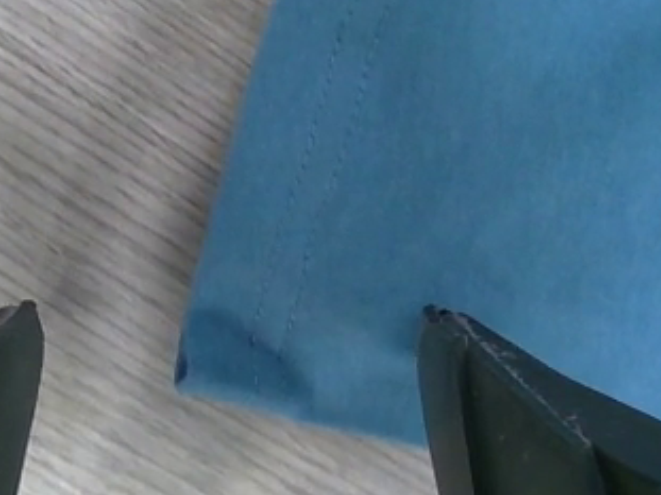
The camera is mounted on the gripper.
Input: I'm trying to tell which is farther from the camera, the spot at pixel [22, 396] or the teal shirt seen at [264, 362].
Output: the teal shirt seen at [264, 362]
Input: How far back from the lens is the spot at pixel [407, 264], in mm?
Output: 152 millimeters
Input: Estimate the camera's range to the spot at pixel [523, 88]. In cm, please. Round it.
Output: 14 centimeters
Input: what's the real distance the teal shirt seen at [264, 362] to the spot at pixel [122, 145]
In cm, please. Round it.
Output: 5 centimeters
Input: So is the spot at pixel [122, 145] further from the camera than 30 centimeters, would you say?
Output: no
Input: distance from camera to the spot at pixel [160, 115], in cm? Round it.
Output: 14 centimeters
